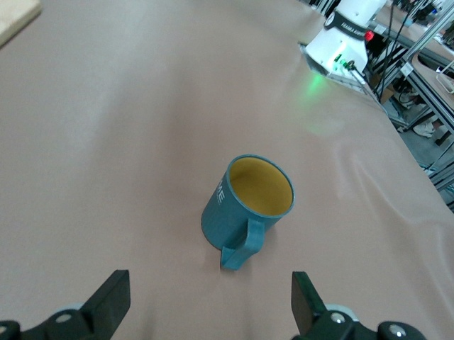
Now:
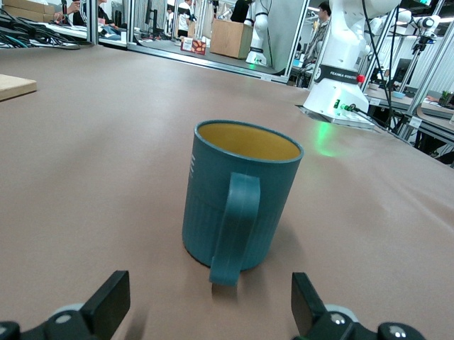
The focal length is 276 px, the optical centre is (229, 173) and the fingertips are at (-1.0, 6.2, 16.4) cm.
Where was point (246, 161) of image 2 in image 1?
[260, 215]
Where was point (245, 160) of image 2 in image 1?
[259, 214]
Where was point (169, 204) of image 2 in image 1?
[190, 186]
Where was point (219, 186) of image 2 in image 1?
[238, 221]
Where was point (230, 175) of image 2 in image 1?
[248, 221]
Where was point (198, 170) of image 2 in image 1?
[226, 205]
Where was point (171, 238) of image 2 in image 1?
[193, 222]
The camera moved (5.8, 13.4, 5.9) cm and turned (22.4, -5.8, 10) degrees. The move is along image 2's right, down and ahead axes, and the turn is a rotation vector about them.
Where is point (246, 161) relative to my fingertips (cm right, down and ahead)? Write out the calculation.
Match in image 1: (260, 215)
Lens distortion: small
Corrected for the turn = (260, 215) rotated by (-22.4, 5.8, -10) degrees = (314, 330)
Disparity in y = 330 - 161 = 169 px
Pixels from centre = 330 - 173 = 157 px
Depth = (focal length * move down - pixels from centre * move ahead) / disparity = (276 * 13.4 - 157 * 5.9) / 169 = (3698.4 - 926.3) / 169 = 2772.1 / 169 = 16.4 cm
Right of the camera = (x - centre x) * depth / focal length = (246 - 229) * 16.4 / 276 = 1.0 cm
Down from the camera = (y - centre y) * depth / focal length = (161 - 173) * 16.4 / 276 = -0.7 cm
From the fingertips = (right, down, depth) - fingertips = (1.0, -0.7, 16.4) - (-1.0, 6.2, 16.4) = (2.0, -6.9, 0.0) cm
Between the fingers? no
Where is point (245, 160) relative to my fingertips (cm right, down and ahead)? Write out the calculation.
Match in image 1: (259, 214)
Lens distortion: small
Corrected for the turn = (259, 214) rotated by (-22.4, 5.8, -10) degrees = (313, 329)
Disparity in y = 329 - 160 = 169 px
Pixels from centre = 329 - 173 = 156 px
Depth = (focal length * move down - pixels from centre * move ahead) / disparity = (276 * 13.4 - 156 * 5.9) / 169 = (3698.4 - 920.4) / 169 = 2778 / 169 = 16.4 cm
Right of the camera = (x - centre x) * depth / focal length = (245 - 229) * 16.4 / 276 = 1.0 cm
Down from the camera = (y - centre y) * depth / focal length = (160 - 173) * 16.4 / 276 = -0.8 cm
From the fingertips = (right, down, depth) - fingertips = (1.0, -0.8, 16.4) - (-1.0, 6.2, 16.4) = (2.0, -7.0, 0.0) cm
Between the fingers? no
